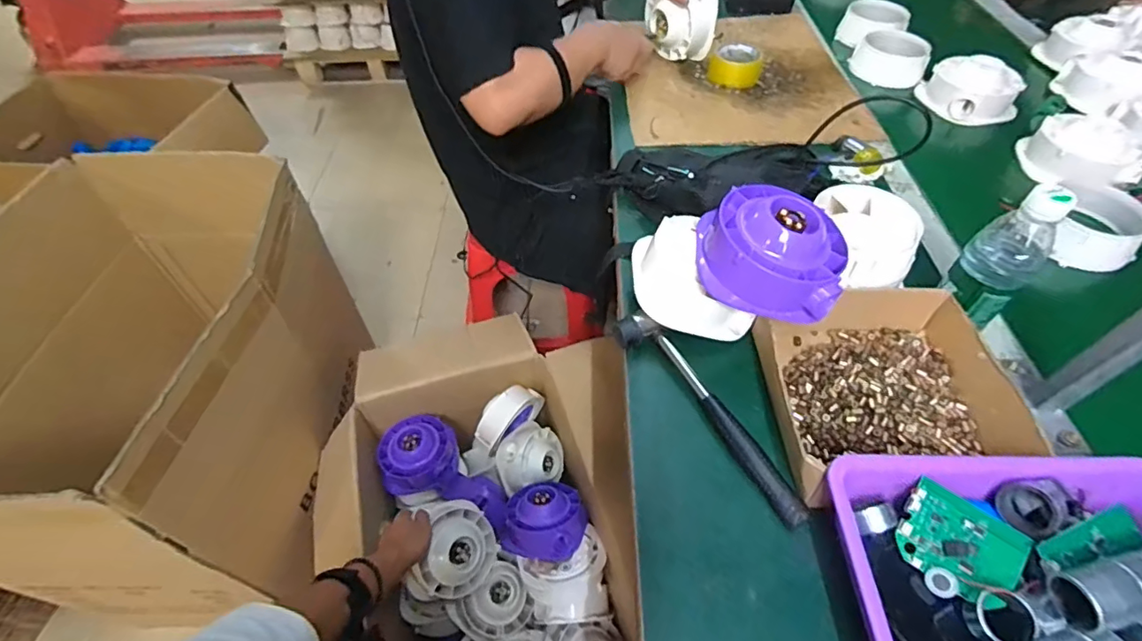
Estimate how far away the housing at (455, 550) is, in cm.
82.6
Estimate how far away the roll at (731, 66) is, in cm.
97.1
